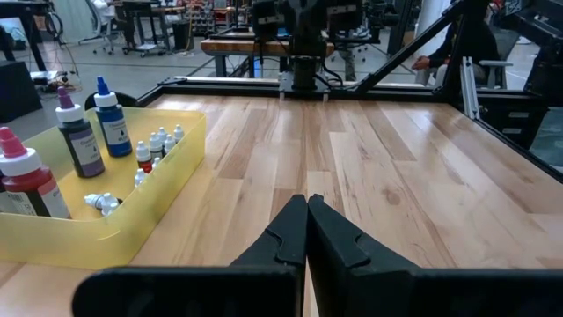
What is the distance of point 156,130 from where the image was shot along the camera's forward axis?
458 millimetres

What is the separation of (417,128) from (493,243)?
0.325 metres

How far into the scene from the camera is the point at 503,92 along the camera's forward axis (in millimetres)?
737

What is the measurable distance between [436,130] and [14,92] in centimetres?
344.5

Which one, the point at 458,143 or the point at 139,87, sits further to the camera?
the point at 139,87

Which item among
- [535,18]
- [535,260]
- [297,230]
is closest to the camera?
[297,230]

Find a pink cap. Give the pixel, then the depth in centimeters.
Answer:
[10,144], 25.1 centimeters

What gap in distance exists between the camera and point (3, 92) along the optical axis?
8.124ft

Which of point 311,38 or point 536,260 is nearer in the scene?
point 536,260

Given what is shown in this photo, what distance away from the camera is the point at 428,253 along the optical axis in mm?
283

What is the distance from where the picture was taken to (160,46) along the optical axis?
4528 mm

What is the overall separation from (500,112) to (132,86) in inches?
132.17

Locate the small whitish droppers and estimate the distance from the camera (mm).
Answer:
[158,145], 403 mm

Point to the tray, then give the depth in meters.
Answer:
[132,220], 0.270 meters

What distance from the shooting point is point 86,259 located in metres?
0.256

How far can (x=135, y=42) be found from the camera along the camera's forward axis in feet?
14.979

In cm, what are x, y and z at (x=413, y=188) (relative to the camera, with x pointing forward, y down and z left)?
(38.7, 3.7, -17.7)

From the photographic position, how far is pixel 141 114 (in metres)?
0.448

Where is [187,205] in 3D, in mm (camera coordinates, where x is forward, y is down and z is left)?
(347, 54, 117)

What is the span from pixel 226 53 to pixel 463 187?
1.510 meters
